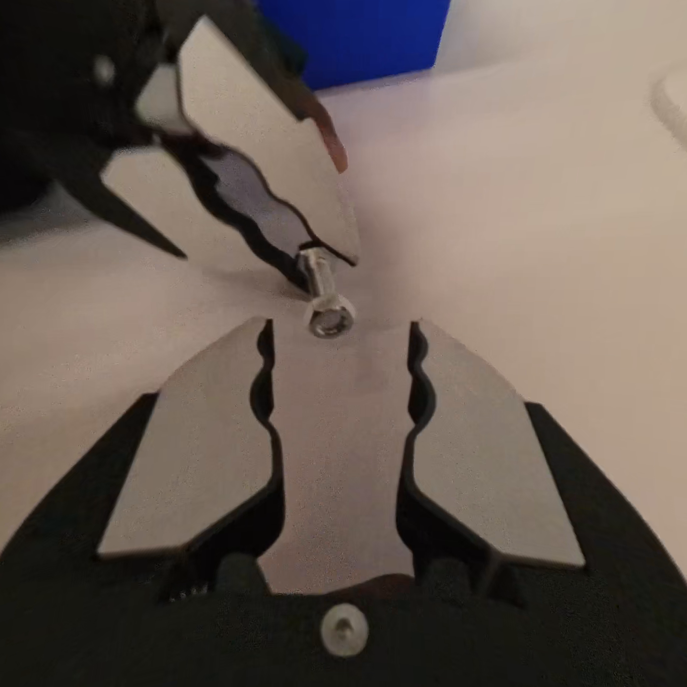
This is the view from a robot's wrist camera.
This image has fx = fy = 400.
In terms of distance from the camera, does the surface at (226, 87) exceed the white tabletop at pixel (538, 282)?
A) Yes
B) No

B) No

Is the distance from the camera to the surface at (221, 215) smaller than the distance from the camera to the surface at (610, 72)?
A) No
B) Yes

B) Yes

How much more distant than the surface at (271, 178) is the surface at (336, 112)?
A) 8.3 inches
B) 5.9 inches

B) 5.9 inches

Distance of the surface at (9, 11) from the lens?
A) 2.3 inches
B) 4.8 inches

B) 4.8 inches

